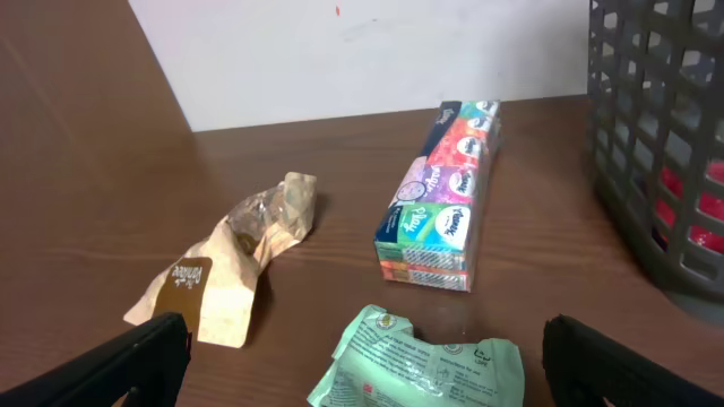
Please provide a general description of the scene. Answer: A brown wood-look surface stands against a white wall and holds a crumpled brown paper-like packet, a multi-coloured pack and a pale green packet. A dark perforated basket with something red or pink inside stands at the right. Two dark gripper fingers extend into the view from the lower edge.
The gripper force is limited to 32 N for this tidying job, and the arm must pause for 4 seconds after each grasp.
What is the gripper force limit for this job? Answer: 32 N
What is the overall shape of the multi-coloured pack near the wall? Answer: It is a long rectangular block.
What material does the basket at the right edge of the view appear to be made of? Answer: The basket appears to be made of plastic.
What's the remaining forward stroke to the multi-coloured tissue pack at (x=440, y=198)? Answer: 8.2 inches
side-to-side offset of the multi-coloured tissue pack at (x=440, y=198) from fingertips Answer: right 2.5 inches
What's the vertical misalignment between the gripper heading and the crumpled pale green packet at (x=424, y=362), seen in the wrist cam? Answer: down 3.6 inches
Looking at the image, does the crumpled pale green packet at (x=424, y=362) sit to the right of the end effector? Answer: yes
